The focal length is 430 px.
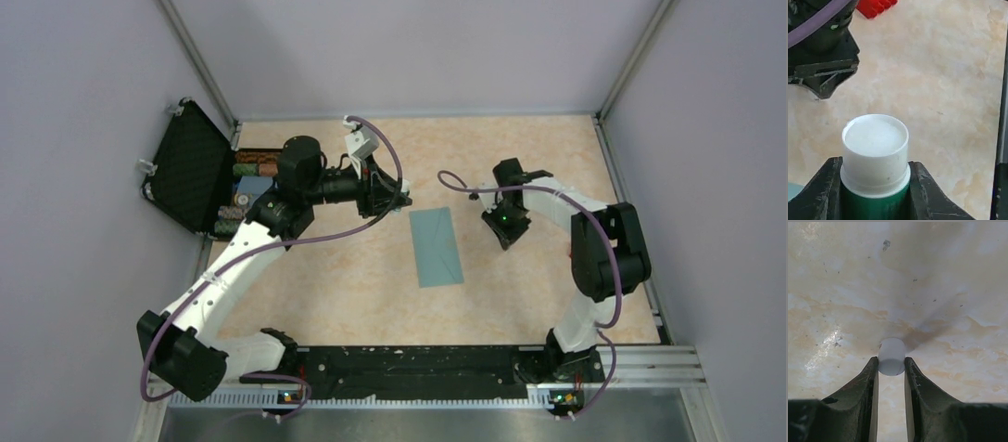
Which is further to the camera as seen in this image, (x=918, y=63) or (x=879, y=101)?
(x=918, y=63)

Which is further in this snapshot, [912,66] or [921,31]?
[921,31]

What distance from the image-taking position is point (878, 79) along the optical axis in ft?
1.92

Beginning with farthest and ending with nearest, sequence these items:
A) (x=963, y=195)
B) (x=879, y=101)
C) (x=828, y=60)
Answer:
1. (x=879, y=101)
2. (x=963, y=195)
3. (x=828, y=60)

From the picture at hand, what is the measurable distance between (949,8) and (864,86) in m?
0.23

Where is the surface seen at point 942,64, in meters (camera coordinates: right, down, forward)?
(0.064, -0.066, 0.636)

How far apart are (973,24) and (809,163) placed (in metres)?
0.37

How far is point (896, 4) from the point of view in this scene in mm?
675

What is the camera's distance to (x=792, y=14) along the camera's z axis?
39.4cm

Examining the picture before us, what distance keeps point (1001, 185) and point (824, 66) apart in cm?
27.4

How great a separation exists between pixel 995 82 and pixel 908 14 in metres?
0.17

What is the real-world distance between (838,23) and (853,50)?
62 mm

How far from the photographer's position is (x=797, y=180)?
18.61 inches

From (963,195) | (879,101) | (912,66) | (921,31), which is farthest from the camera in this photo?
(921,31)

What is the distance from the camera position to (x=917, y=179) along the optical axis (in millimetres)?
122

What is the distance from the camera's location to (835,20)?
0.39 meters

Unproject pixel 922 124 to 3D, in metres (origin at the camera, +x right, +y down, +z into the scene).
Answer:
(0.031, 0.019, 0.567)

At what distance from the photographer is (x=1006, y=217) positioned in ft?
1.73

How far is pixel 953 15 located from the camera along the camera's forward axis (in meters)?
0.70

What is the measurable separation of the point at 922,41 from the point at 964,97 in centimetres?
10.7

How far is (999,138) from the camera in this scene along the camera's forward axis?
59.5 centimetres

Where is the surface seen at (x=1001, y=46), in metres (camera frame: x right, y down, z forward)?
(0.163, -0.101, 0.698)

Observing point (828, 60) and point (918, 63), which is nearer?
point (828, 60)
